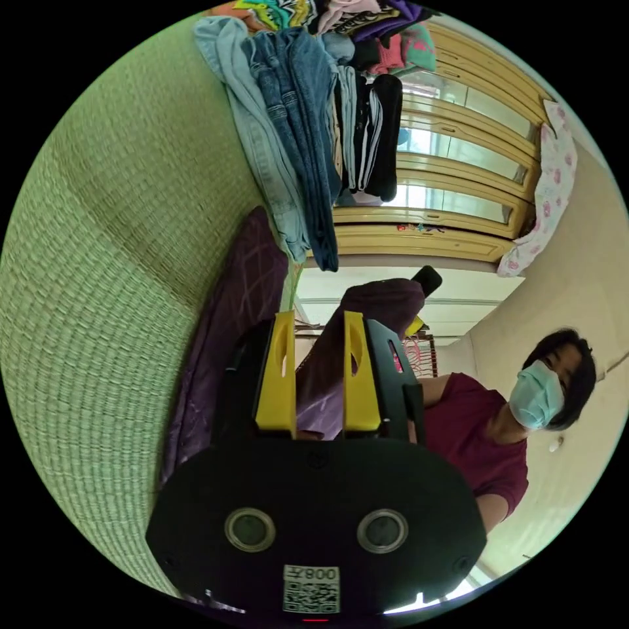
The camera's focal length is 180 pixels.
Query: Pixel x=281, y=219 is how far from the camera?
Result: 35.0 cm.
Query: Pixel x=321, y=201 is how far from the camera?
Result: 30.1 cm.
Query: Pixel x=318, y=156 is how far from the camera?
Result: 22.8 cm.
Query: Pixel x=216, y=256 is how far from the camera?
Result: 21.6 cm.
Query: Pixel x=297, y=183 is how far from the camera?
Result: 28.0 cm.
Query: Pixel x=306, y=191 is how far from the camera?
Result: 28.9 cm.
